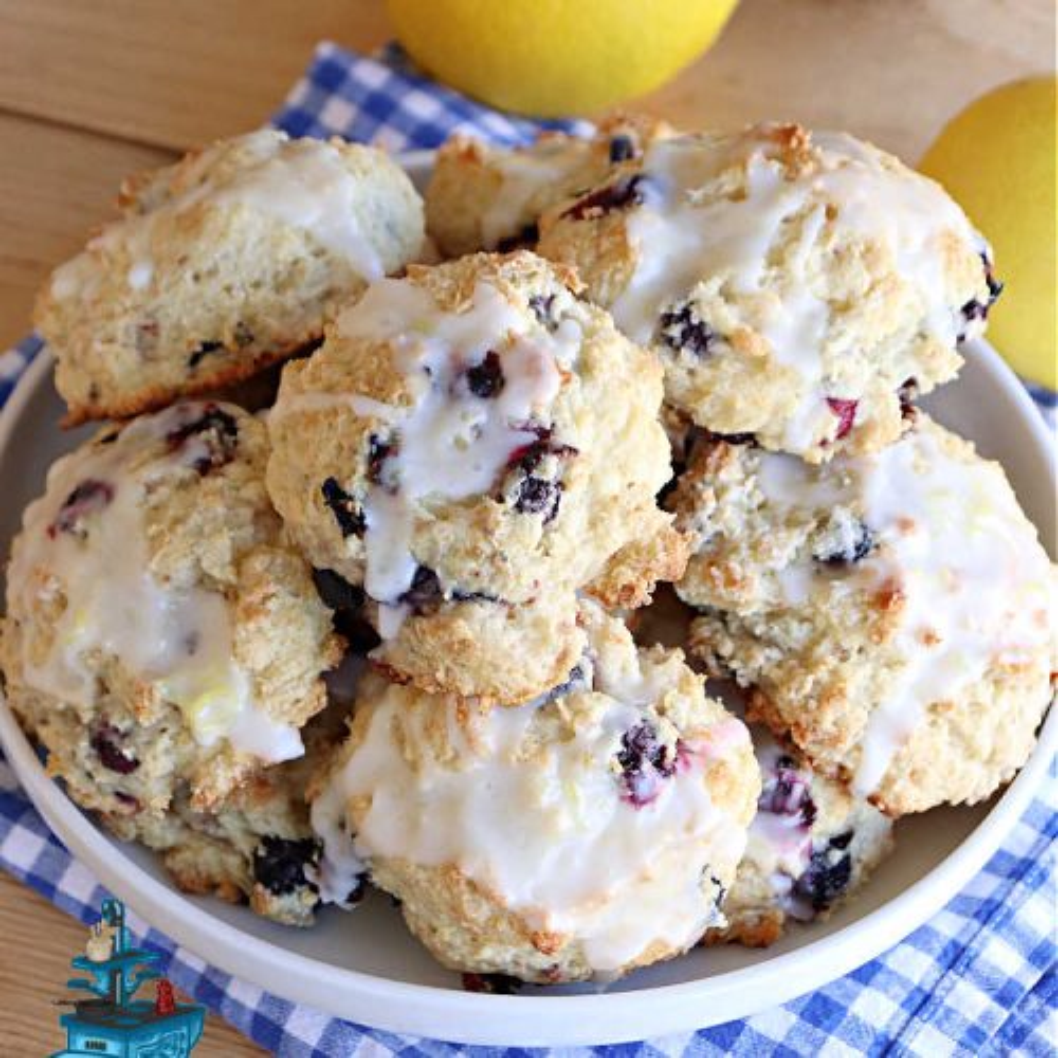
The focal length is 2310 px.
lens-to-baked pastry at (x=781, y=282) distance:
40 cm
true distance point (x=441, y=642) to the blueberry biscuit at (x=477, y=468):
3 cm
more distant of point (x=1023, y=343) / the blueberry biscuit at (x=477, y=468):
Point (x=1023, y=343)
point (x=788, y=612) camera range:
41 cm
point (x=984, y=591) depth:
41 cm
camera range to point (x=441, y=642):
38 cm
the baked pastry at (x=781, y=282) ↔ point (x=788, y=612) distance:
6 cm
